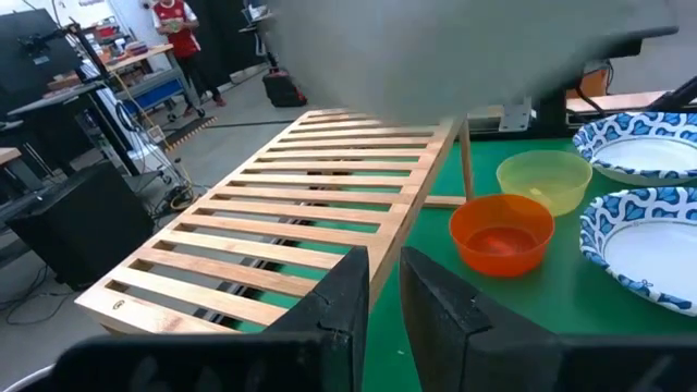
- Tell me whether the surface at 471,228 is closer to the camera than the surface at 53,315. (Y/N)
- Y
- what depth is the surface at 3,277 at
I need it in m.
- 2.41 metres
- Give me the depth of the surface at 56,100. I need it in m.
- 2.36 metres
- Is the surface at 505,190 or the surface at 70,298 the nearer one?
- the surface at 505,190
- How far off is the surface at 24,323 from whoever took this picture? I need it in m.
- 1.91 metres
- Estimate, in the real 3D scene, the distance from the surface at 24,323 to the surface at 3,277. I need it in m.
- 0.80 metres
